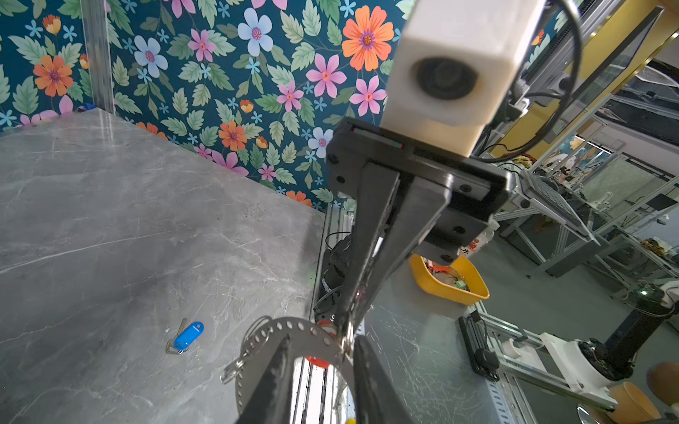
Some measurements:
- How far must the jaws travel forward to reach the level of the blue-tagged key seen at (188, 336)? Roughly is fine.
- 20 cm forward.
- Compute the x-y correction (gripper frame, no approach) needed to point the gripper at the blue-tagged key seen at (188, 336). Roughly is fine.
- It's 22 cm to the left and 25 cm down in the gripper's frame.
